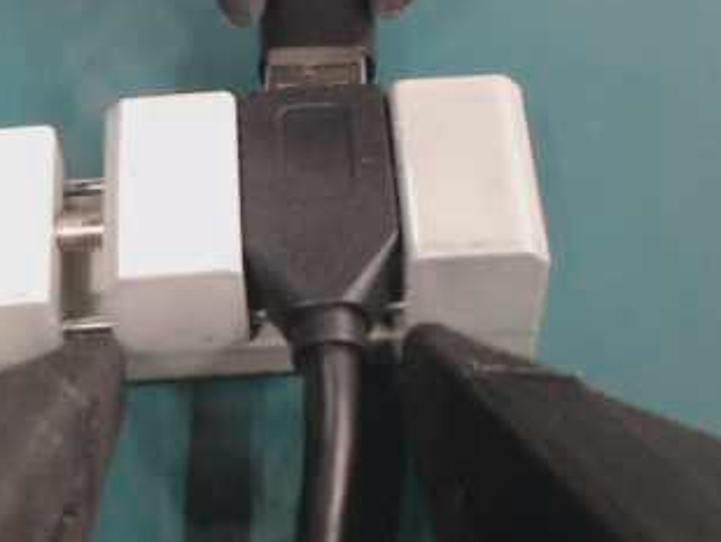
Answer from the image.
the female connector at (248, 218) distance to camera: 0.157 m
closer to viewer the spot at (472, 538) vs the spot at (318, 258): the spot at (472, 538)
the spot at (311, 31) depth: 0.160 m
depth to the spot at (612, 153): 0.175 m
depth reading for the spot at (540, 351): 0.160 m
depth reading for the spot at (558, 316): 0.163 m
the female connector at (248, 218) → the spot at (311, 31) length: 0.021 m
